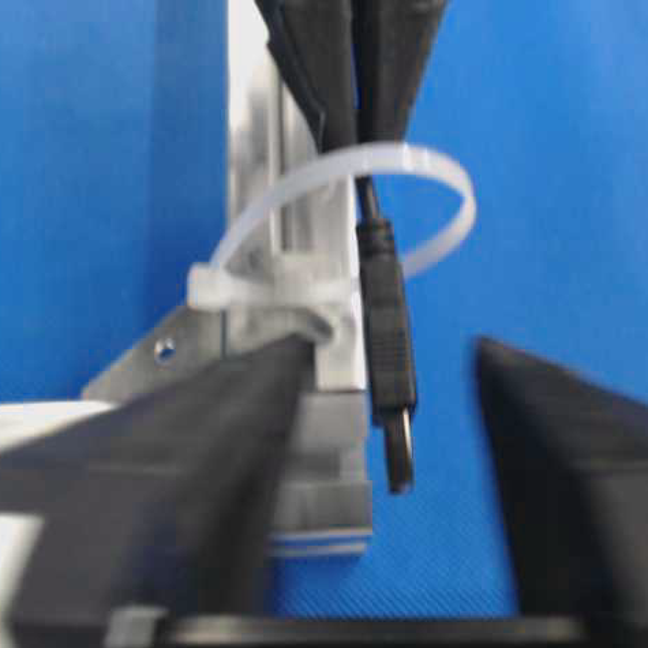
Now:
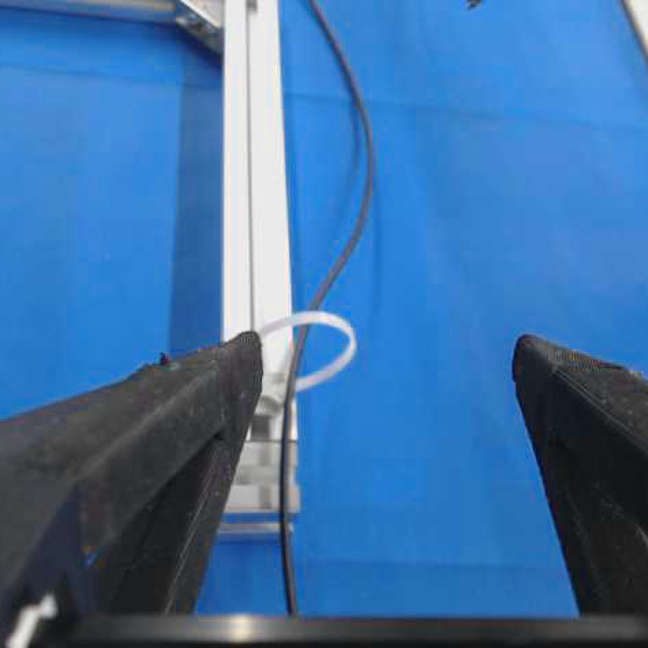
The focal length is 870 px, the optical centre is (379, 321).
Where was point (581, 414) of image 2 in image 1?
on the gripper
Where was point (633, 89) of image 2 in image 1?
out of view
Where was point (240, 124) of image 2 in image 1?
out of view
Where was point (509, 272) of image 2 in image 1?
out of view
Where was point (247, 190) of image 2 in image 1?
out of view
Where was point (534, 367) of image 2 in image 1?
on the gripper
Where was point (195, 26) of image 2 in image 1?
out of view
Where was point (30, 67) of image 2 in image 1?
out of view
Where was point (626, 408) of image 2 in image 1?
on the gripper
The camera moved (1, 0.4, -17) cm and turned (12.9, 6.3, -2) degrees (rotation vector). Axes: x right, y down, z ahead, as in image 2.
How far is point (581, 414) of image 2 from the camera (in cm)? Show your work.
In image 1: it moves with the camera, so can't triangulate
Depth by eye ≈ 11.7 cm
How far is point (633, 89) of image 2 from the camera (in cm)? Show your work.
In image 1: out of view, so can't triangulate
Depth by eye ≈ 60.7 cm
